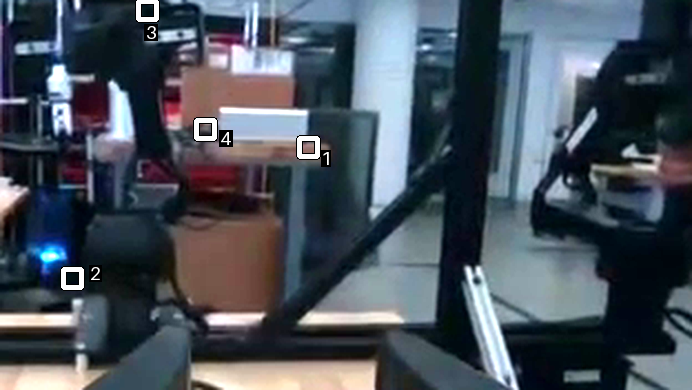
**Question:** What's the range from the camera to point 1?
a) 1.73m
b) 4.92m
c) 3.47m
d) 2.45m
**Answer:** d) 2.45m

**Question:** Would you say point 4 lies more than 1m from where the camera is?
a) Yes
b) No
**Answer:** a) Yes

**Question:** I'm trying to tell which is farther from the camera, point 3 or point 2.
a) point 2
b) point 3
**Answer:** a) point 2

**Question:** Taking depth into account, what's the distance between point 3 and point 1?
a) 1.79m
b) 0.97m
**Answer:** a) 1.79m

